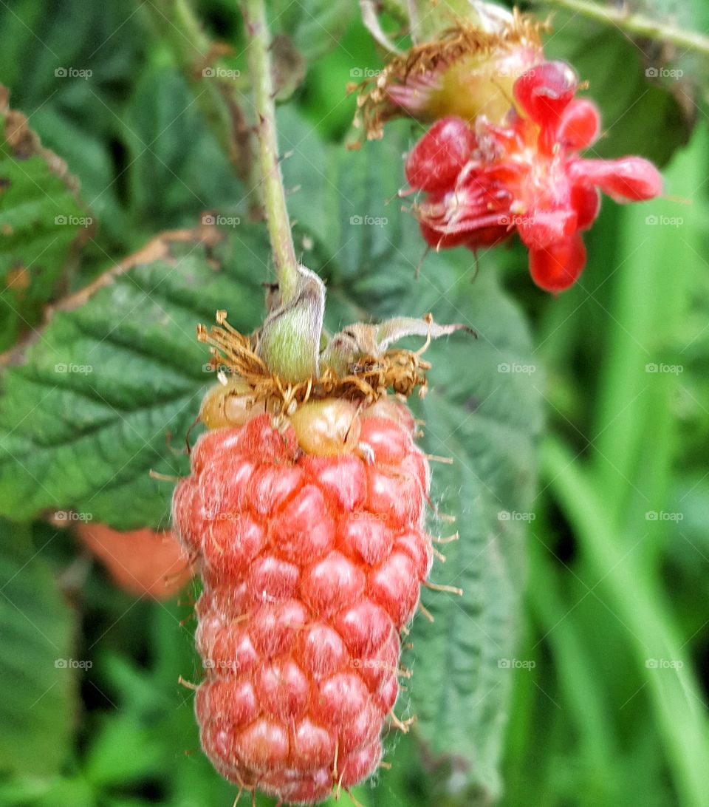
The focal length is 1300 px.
1. width of the red berry cluster at (524, 177)?
Probably around 1.9 cm.
2. If you measured the wild raspberry at (302, 587) with a tape, what would you get along its longest side?
Probably 2.8 cm.
3. Quick check: how far is the red berry cluster at (524, 177) from the wild raspberry at (302, 587)?
Looks like 3.9 cm.
4. How far is the red berry cluster at (524, 177) from me, looking through this camera?
Roughly 10.6 cm.
